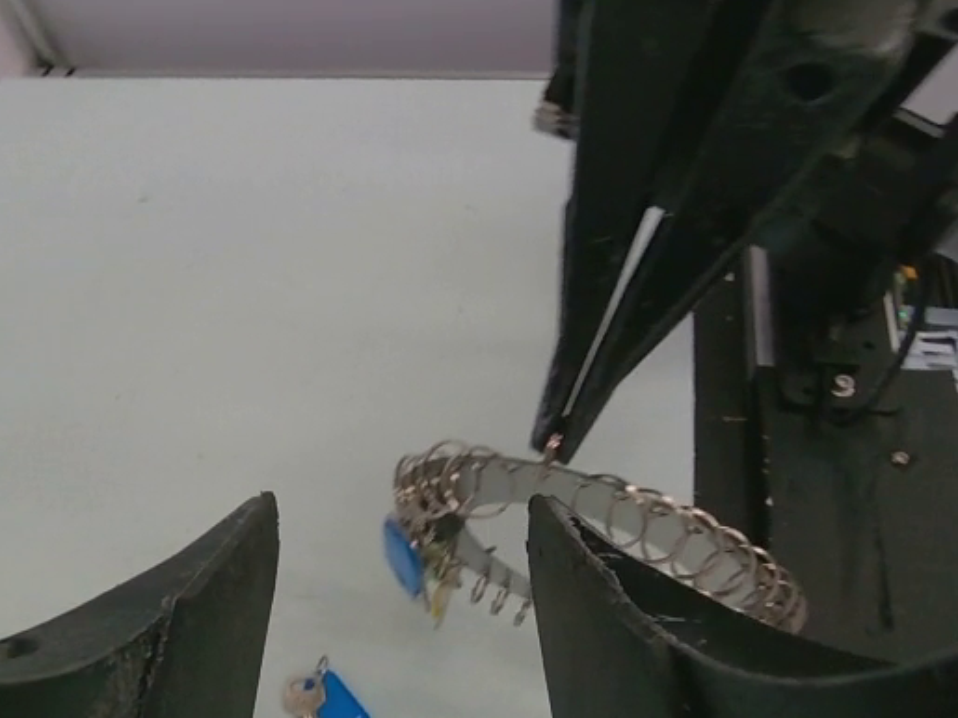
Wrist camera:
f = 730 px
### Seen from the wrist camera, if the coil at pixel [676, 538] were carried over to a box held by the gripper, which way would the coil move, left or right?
left

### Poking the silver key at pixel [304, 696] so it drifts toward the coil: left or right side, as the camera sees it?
left

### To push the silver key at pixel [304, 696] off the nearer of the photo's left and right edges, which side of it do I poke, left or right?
right

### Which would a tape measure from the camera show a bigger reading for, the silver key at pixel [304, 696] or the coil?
the silver key

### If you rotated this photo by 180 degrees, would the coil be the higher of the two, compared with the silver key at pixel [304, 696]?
no

